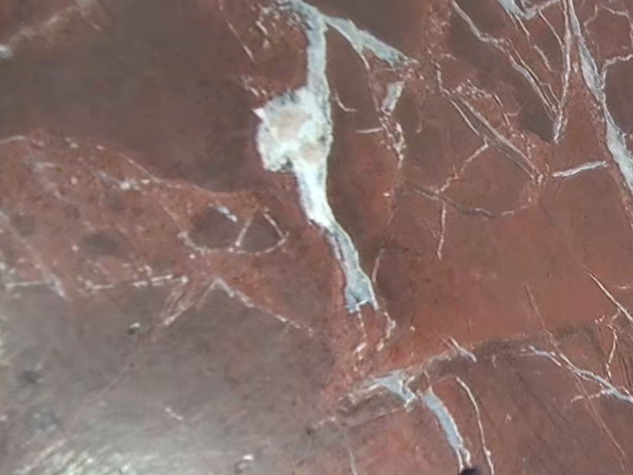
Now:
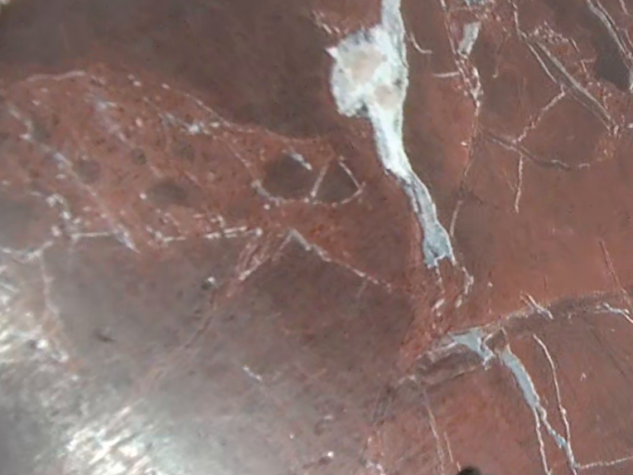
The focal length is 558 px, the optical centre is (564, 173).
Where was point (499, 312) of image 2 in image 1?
[421, 355]
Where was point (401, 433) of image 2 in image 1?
[321, 473]
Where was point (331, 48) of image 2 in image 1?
[258, 109]
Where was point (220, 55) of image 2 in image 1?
[152, 118]
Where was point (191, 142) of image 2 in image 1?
[123, 197]
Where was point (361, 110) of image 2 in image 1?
[286, 165]
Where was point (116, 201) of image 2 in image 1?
[49, 252]
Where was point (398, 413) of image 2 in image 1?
[317, 454]
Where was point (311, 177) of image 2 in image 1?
[236, 228]
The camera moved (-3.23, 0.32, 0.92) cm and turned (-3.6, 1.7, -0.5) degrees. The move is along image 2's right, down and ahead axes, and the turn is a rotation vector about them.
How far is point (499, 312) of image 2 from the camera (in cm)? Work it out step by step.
Match in image 1: (421, 355)
Lens distortion: small, but non-square pixels can throw off triangulation
Estimated depth ~ 17.5 cm
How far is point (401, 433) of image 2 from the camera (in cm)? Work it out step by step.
Match in image 1: (321, 473)
Lens distortion: small, but non-square pixels can throw off triangulation
Estimated depth ~ 16.3 cm
